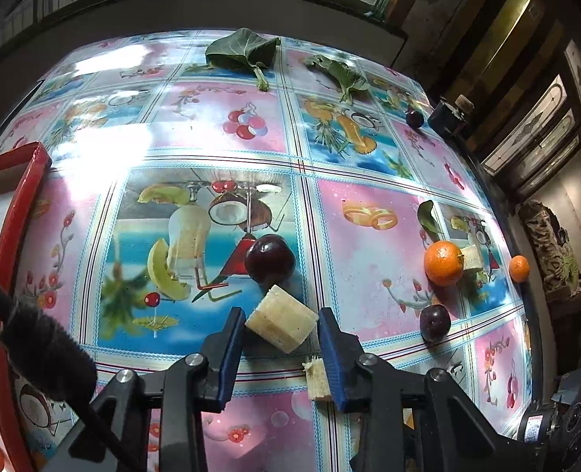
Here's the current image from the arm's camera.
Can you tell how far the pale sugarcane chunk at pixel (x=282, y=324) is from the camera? It's about 10.5cm away.
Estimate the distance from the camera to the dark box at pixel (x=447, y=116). It's 32.0cm away.
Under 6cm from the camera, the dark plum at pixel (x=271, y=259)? no
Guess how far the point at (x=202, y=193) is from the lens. Roughly 15.7cm from the viewpoint.
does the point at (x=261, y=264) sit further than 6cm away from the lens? yes
